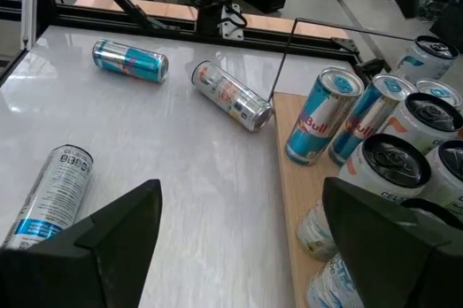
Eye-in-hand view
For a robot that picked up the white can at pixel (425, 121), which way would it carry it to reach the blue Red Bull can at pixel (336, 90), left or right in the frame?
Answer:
left
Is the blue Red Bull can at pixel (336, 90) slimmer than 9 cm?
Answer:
Yes
